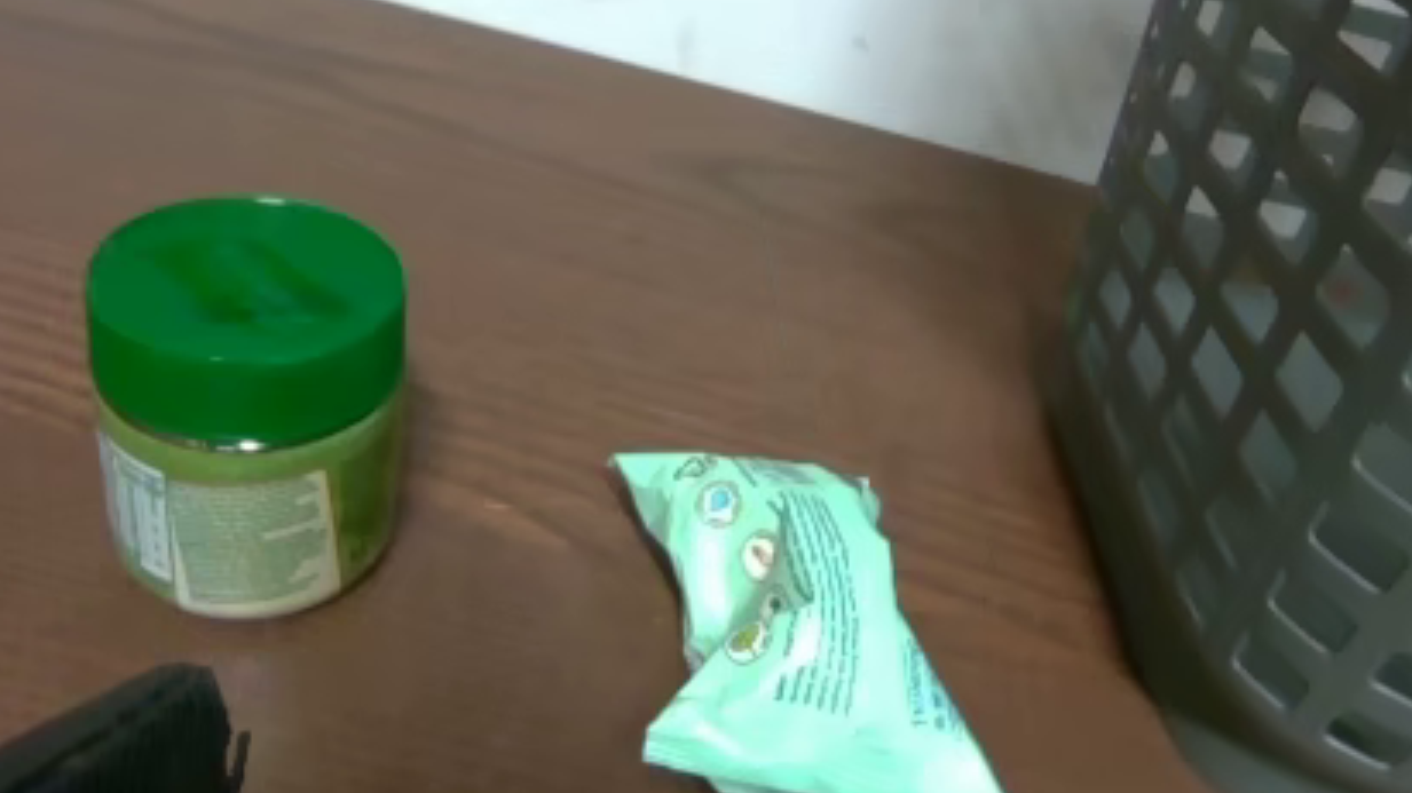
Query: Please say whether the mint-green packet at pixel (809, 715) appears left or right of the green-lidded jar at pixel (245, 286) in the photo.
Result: Right
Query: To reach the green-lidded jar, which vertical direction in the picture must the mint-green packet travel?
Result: Up
